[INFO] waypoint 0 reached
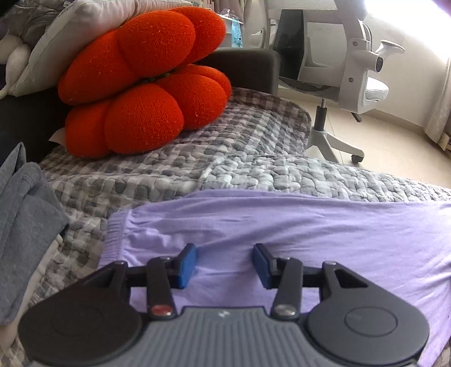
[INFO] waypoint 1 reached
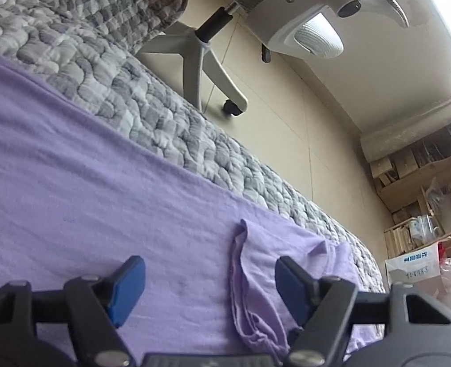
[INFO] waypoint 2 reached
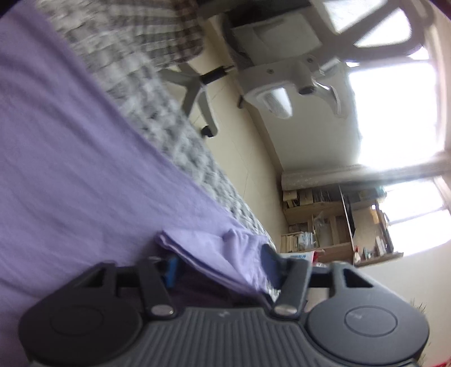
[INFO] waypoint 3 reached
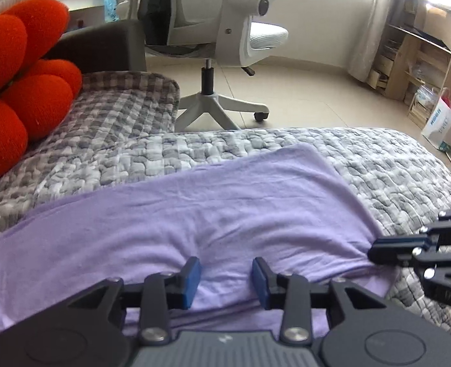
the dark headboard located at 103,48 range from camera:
423 mm.
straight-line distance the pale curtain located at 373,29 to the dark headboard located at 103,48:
2171 mm.
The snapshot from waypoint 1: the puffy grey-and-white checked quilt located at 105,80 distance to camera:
206 mm.
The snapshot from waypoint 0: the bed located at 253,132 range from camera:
380 mm.
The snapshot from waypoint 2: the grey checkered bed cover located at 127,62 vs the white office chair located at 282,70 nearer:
The grey checkered bed cover.
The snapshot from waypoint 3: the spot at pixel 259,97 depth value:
1397 mm.
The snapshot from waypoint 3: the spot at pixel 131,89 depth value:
483 mm.
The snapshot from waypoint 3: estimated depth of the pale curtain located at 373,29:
1510 mm.
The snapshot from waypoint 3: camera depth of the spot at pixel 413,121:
1511 mm.
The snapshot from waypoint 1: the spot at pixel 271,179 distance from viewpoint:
333 mm.
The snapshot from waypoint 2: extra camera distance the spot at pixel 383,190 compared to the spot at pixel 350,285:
1976 mm.
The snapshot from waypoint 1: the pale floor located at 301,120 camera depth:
1711 mm.
